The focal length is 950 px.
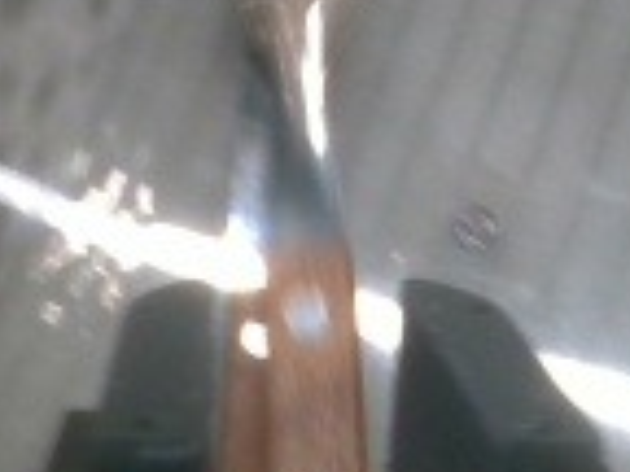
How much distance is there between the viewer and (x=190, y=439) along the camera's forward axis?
0.239ft

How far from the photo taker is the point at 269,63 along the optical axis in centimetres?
17.7

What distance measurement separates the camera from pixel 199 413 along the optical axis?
76 millimetres

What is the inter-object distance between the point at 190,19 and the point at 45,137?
0.130 ft

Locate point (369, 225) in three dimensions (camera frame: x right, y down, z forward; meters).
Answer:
(0.009, -0.002, 0.172)

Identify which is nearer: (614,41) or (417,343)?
(417,343)

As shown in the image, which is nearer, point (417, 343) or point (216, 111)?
point (417, 343)

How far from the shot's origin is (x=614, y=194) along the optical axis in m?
0.175

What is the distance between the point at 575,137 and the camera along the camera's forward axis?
6.98 inches

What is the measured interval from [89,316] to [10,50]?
5.1 cm

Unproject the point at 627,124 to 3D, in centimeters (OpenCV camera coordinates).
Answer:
(5.5, -2.0, 17.8)

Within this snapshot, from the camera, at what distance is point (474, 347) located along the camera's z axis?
0.289 feet

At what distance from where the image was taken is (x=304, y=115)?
171mm

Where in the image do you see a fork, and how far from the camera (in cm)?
(290, 32), 17.7 cm

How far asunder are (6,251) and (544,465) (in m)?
0.115

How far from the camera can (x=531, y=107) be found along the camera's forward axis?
7.04 inches

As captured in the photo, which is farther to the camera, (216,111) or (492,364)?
(216,111)
